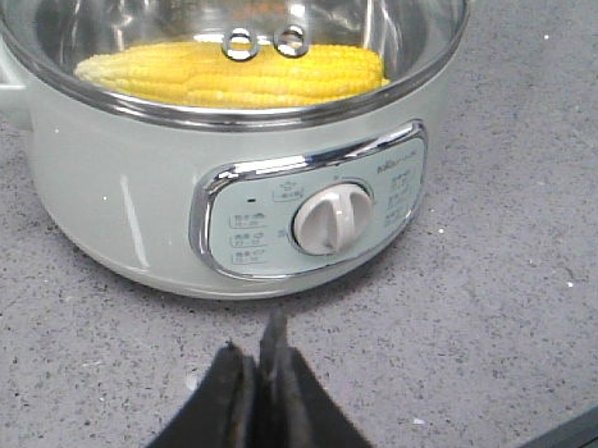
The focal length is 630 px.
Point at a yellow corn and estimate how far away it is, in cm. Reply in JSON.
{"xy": [170, 72], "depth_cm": 35.5}
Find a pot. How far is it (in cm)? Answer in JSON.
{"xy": [196, 200], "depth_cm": 27.4}
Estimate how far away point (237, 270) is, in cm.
30.0
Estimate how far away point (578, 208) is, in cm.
41.8
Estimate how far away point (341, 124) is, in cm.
26.1
